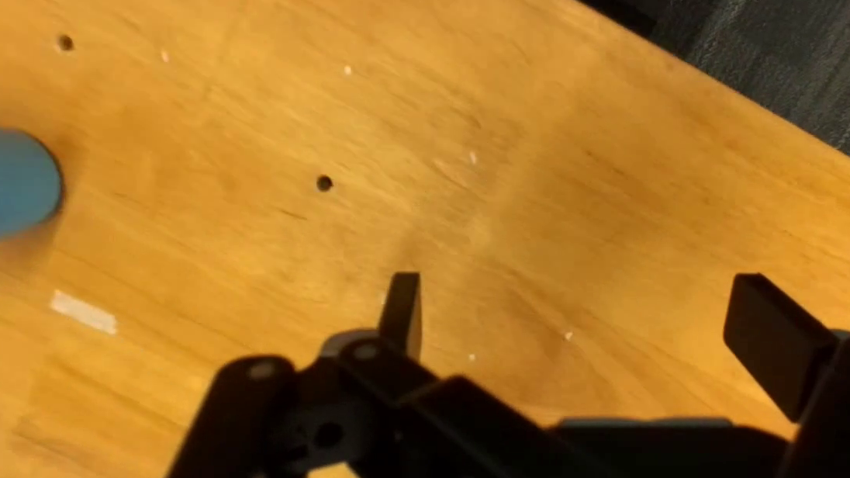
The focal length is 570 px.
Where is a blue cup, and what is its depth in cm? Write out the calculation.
Position in the image: (13, 182)
Edges: (21, 131), (21, 232)
Size in the image = 232 − 131 = 101 px
Real size ≈ 5.5 cm
Depth = focal length × real size ÷ size in the image = 570 × 5.5 ÷ 101 = 31.0 cm
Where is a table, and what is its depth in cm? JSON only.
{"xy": [521, 202], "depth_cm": 31.9}
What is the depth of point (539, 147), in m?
0.313
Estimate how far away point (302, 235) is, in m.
0.327
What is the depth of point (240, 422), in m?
0.092
